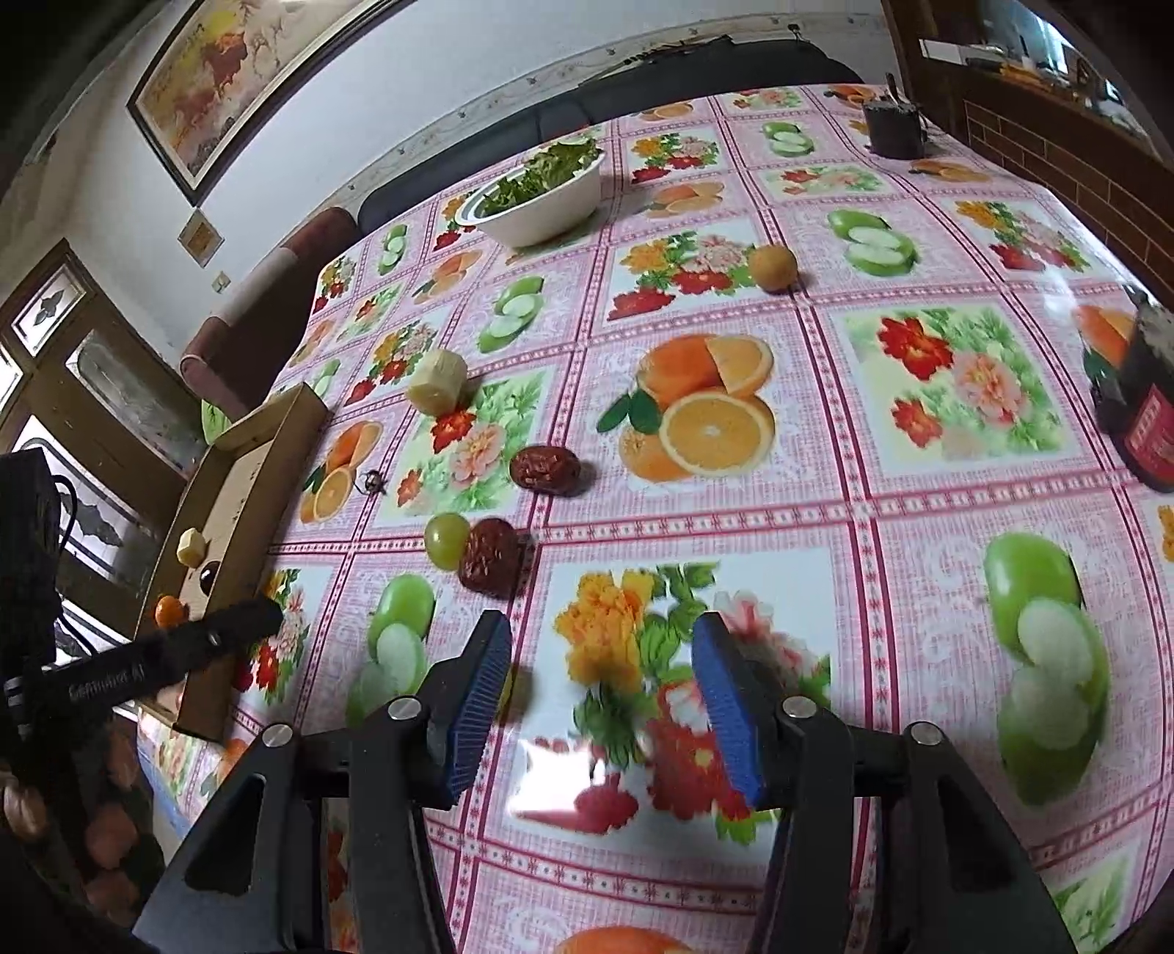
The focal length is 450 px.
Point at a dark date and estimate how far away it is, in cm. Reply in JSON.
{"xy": [540, 468], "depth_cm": 18.1}
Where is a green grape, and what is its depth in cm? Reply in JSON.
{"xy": [446, 534], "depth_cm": 17.7}
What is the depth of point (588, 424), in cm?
20.5
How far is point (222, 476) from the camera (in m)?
0.384
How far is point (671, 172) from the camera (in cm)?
35.2
